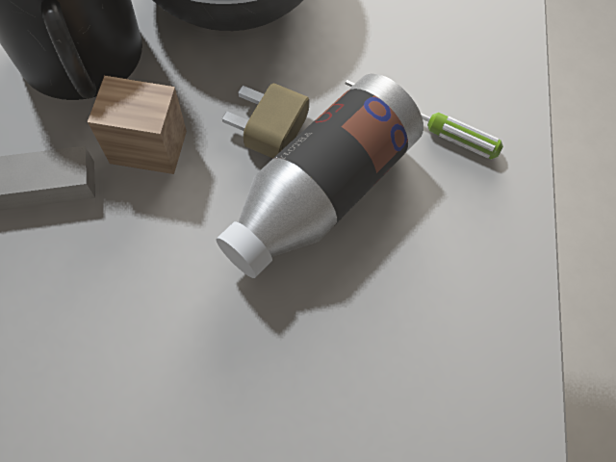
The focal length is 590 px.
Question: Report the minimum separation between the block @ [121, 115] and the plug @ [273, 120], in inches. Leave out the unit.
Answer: 0.9

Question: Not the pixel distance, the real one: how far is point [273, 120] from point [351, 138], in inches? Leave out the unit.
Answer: 2.3

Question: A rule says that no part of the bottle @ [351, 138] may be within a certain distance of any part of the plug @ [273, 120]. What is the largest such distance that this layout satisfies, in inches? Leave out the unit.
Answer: 0.3

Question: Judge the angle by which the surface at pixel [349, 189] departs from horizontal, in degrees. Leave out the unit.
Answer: 58

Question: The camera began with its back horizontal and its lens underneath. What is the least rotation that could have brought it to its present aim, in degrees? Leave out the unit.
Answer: 24

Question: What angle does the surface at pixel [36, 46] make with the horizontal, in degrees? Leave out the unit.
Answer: 89

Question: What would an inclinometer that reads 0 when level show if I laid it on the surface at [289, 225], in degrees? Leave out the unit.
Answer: 46

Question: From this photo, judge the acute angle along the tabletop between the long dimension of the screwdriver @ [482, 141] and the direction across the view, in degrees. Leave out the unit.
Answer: 28

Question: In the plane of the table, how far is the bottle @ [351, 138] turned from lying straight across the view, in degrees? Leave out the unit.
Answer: 48

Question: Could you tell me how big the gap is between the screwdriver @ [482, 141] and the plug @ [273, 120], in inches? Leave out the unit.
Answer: 1.2

